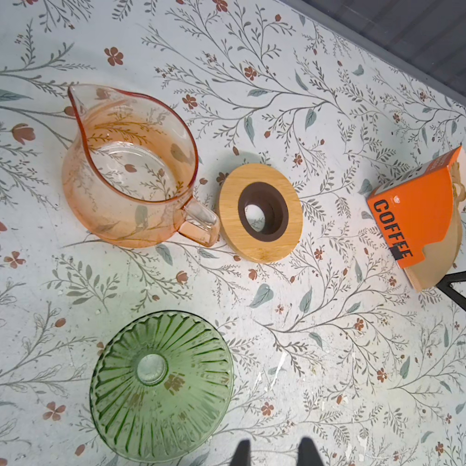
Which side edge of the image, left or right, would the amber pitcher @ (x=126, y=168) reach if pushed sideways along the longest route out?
right

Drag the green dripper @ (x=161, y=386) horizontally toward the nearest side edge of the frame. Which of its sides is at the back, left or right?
right

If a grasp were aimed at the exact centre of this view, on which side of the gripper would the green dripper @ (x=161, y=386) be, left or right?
left

